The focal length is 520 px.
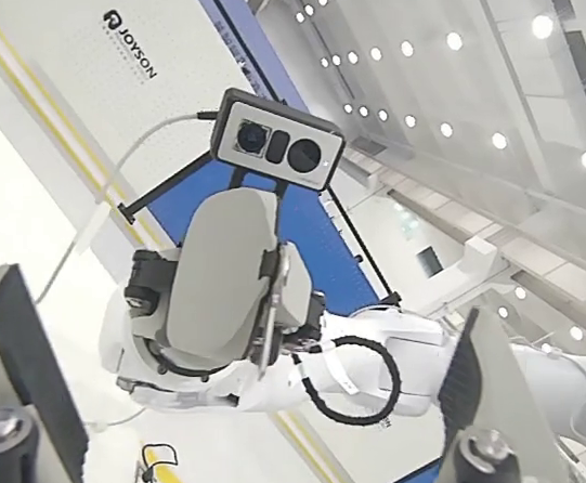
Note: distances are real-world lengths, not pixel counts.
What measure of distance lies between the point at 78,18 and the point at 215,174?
1.122m

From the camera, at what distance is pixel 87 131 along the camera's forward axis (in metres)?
3.069

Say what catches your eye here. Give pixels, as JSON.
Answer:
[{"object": "key", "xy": [268, 326]}]

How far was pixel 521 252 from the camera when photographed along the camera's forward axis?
6204mm

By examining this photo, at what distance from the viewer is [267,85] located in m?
3.183

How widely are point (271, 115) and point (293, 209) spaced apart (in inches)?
121.58

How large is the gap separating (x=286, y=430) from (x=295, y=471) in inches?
14.14

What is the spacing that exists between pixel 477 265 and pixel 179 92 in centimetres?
436.6

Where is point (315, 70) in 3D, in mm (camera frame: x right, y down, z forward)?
(310, -2361, 7559)

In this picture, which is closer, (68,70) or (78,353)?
(78,353)

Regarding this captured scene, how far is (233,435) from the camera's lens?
2.755 meters

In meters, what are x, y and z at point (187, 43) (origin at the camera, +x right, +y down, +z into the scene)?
(-0.587, -1.095, 2.983)

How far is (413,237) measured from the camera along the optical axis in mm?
6863

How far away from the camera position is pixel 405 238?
686.9cm

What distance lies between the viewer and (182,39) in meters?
2.970

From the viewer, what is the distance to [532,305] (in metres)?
6.010
